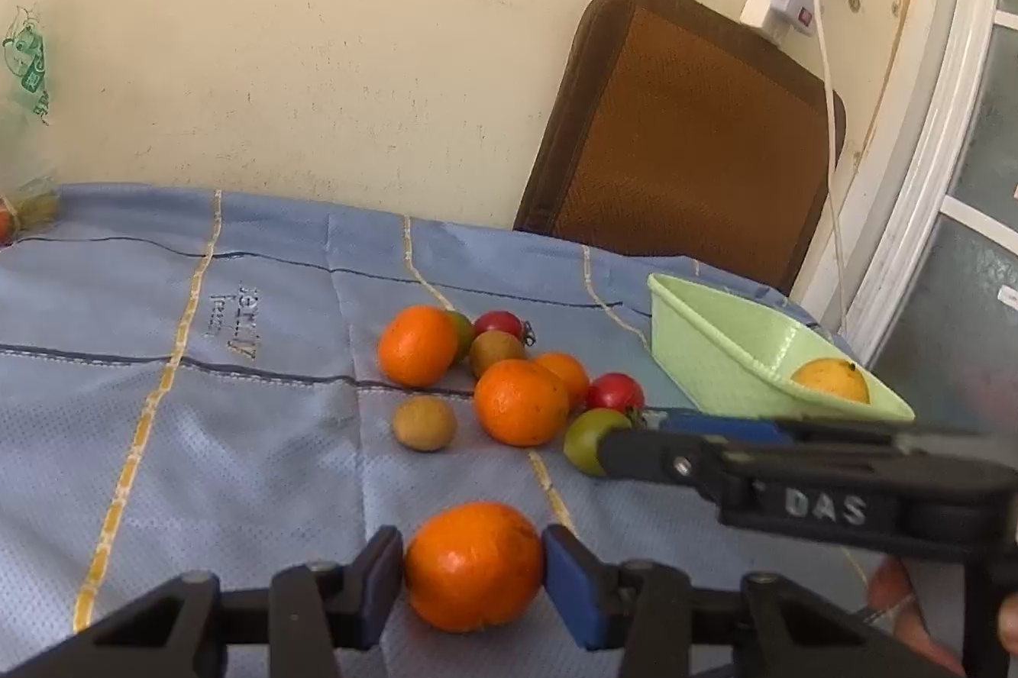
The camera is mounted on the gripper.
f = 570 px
Prompt: At which pixel can you see an orange mandarin, and how far away, in centimeters? If something is missing from the image, reply "NOT_FOUND".
Response: column 473, row 566, 13.1 centimetres

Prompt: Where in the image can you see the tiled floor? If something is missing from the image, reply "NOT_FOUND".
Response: NOT_FOUND

Prompt: At which pixel can you see a blue cloth, and how far away, in centimeters? If something is missing from the image, reply "NOT_FOUND".
Response: column 82, row 379, 19.1 centimetres

